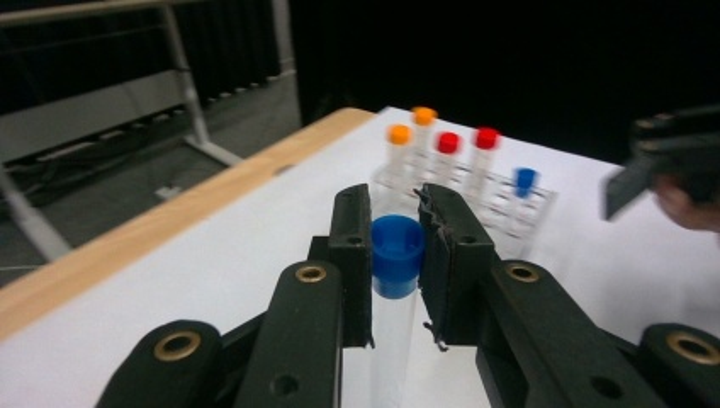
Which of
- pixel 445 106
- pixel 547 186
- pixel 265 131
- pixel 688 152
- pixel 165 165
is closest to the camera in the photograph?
pixel 688 152

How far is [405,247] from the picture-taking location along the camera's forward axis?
0.309ft

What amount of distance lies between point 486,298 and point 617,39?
0.957m

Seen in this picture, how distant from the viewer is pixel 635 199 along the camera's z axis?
217 mm

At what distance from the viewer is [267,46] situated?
2384 millimetres

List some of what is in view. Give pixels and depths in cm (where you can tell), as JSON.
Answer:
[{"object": "clear plastic stand", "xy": [476, 181]}, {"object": "blue cap", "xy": [394, 247], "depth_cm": 9.4}]

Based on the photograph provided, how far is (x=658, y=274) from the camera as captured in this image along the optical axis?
350 mm

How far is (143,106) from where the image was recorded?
1.524m

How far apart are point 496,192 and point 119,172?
1769 mm

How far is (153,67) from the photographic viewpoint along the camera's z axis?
1.842m

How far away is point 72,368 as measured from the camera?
0.277 m

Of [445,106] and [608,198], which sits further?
[445,106]

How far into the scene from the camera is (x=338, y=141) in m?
0.570

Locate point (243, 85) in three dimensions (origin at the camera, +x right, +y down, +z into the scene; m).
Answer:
(-0.739, -0.758, 2.360)

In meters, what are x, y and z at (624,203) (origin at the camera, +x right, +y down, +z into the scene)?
(0.156, 0.000, 0.215)

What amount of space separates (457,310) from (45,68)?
1.987 m

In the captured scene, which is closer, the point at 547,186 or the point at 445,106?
the point at 547,186

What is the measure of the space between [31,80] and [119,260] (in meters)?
1.591
